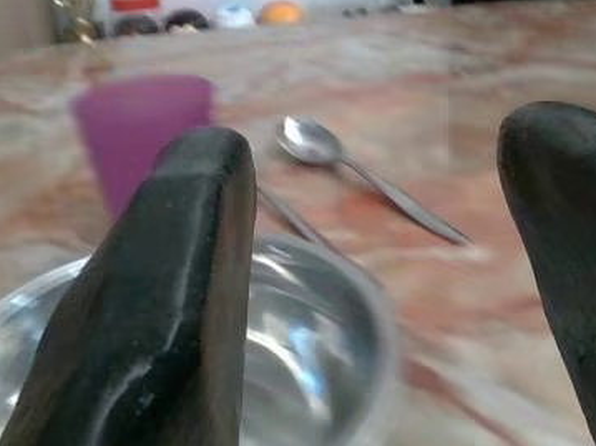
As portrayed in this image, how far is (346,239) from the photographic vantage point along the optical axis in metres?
0.36

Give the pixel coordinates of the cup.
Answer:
[136,131]

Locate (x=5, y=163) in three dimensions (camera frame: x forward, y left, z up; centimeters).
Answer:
(50.6, 21.9, 4.5)

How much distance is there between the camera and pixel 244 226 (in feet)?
0.28

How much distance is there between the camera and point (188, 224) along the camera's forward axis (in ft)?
0.22

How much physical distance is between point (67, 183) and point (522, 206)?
1.344ft

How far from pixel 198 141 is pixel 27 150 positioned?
48.7 cm

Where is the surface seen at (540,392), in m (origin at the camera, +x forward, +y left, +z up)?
(0.247, -0.088, -0.061)

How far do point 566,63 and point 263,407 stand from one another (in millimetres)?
530

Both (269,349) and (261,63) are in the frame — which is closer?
(269,349)

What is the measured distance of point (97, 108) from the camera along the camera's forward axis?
0.33 m

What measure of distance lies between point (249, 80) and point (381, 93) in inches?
5.61

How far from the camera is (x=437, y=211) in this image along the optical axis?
37.6 centimetres

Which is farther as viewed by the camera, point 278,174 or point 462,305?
point 278,174

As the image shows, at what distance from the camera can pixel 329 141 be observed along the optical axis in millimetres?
453

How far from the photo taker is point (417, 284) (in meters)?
0.31

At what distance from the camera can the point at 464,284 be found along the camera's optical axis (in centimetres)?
31.1

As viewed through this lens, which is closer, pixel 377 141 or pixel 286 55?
pixel 377 141

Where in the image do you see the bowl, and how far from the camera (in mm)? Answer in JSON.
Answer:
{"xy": [283, 365], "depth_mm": 246}
